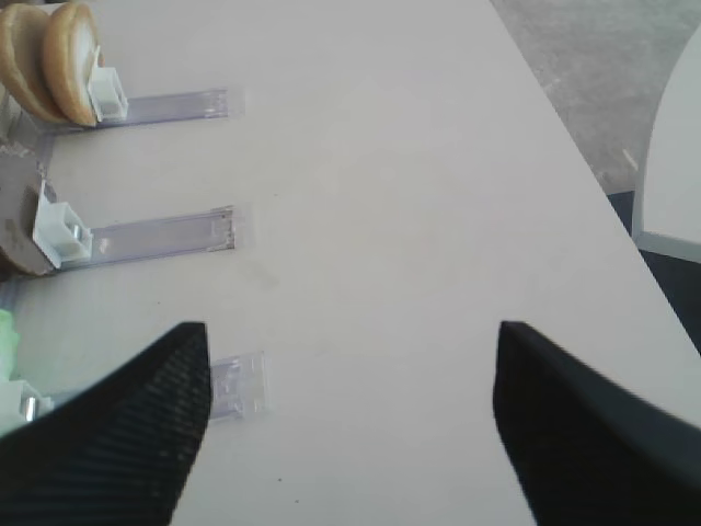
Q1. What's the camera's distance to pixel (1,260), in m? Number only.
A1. 0.277

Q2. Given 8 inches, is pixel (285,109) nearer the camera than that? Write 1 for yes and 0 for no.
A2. 0

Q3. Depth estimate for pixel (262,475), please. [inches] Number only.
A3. 10.5

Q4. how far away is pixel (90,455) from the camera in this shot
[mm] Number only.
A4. 69

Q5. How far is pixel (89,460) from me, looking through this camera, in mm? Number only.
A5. 68

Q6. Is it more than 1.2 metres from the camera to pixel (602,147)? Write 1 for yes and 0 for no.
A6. 1

